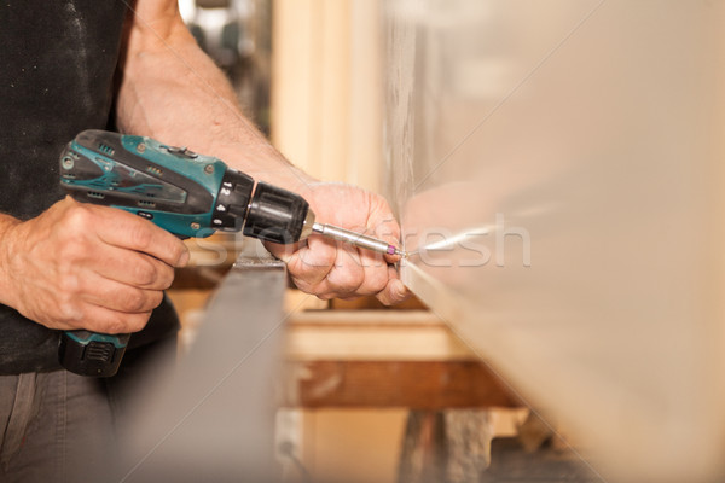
Question: Point [695, 323] vs the cordless drill at [177, 210]: is the first one nearer the camera?
Answer: yes

Question: i need the depth for the drill bit
Give it in cm.
Answer: 72 centimeters

Question: How far into the scene is point [52, 388], counting from the camera? Give it in cm.
Answer: 78 centimeters

Question: Is it the case that point [175, 395] lies farther from the camera than point [160, 215]?
Answer: yes

Question: how far apart the cordless drill at [177, 210] and the drill bit at [357, 239]
Give it in cm.
Answer: 14 centimeters

